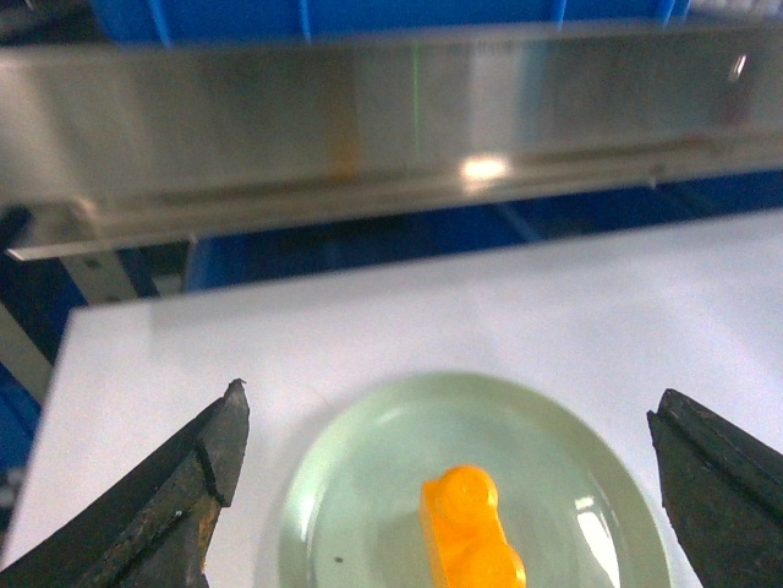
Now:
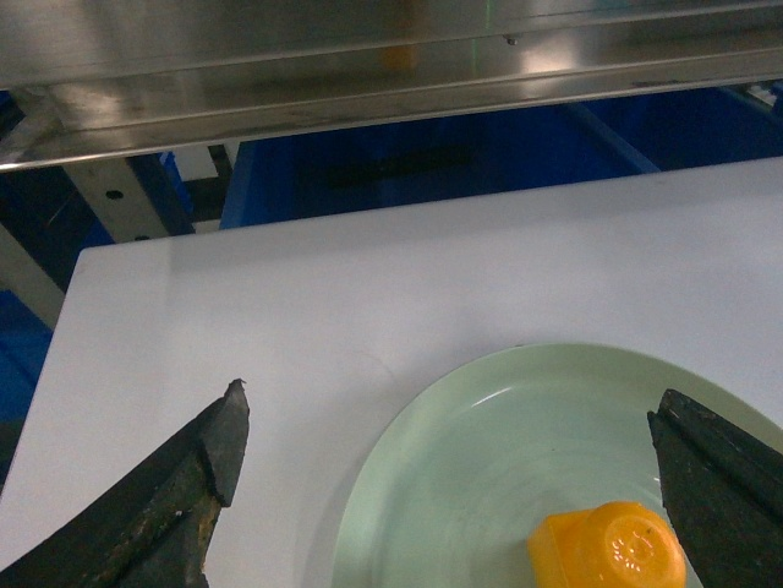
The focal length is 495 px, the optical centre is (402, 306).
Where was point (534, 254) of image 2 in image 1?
[436, 309]
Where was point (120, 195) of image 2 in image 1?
[97, 264]
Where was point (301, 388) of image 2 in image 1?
[256, 413]
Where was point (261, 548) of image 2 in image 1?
[225, 529]
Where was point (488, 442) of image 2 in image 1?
[395, 446]
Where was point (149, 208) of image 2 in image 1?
[123, 273]
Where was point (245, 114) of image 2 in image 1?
[215, 209]
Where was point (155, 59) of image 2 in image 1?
[155, 177]
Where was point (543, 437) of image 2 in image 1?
[435, 441]
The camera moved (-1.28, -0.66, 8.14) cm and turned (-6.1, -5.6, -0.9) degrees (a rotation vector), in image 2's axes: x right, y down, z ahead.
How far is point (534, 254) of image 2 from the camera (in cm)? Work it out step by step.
In image 1: (436, 309)
Lens distortion: small
Without the rotation = (436, 309) rotated by (6.1, 5.6, 0.9) degrees = (486, 257)
Disparity in x = 486 - 534 = -48 px
Pixels from centre = 486 - 402 = 84 px
Depth = (focal length * move right - pixels from centre * move ahead) / disparity = (495 * (-1.28) - 84 * 8.14) / (-48) = (-633.6 - 683.76) / (-48) = -1317.36 / (-48) = 27.4 cm
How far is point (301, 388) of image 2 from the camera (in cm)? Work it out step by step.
In image 1: (256, 413)
Lens distortion: small
Without the rotation = (256, 413) rotated by (6.1, 5.6, 0.9) degrees = (308, 355)
Disparity in y = 355 - 388 = -33 px
Pixels from centre = 355 - 306 = 49 px
Depth = (focal length * move down - pixels from centre * move ahead) / disparity = (495 * (-0.66) - 49 * 8.14) / (-33) = (-326.7 - 398.86) / (-33) = -725.56 / (-33) = 22.0 cm
